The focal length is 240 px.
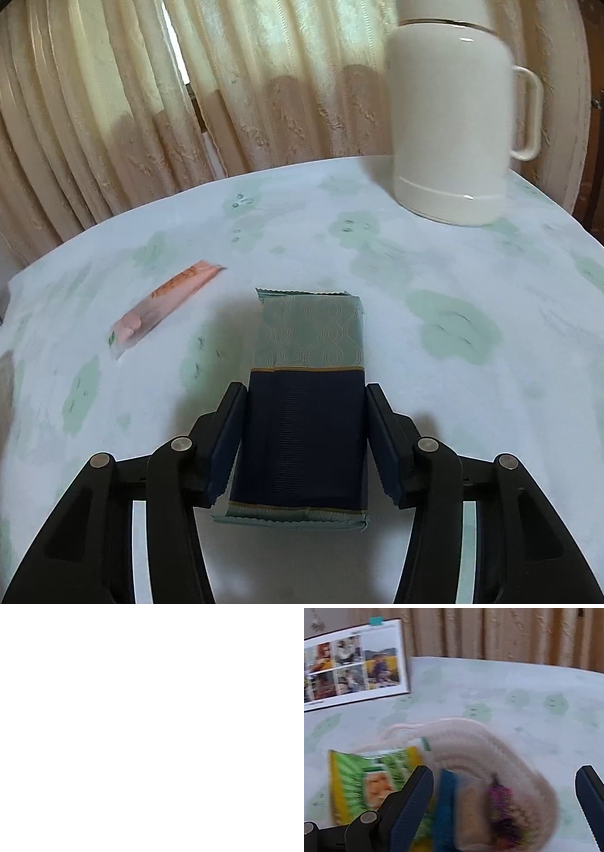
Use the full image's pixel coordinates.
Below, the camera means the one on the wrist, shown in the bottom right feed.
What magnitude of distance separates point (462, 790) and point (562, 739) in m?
0.178

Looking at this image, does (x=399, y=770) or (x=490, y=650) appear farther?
(x=490, y=650)

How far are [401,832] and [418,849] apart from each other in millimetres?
112

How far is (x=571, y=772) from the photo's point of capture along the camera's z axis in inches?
10.15

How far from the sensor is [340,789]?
0.170 meters

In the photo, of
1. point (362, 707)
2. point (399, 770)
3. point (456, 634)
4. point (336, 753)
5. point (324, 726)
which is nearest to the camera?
point (336, 753)

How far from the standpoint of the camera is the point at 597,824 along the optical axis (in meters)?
0.074

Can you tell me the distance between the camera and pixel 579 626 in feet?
2.405

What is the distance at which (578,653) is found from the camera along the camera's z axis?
2.606 ft

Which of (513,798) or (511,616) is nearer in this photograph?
(513,798)

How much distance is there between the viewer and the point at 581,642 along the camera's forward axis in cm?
76.1

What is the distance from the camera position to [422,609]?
0.874 meters

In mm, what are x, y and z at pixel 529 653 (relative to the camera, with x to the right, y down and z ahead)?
(293, -302, 866)

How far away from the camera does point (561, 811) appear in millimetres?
220

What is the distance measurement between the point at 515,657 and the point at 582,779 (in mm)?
907

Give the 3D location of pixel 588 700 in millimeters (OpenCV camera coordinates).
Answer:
(238, -50, 369)

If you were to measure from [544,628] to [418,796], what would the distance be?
811 millimetres

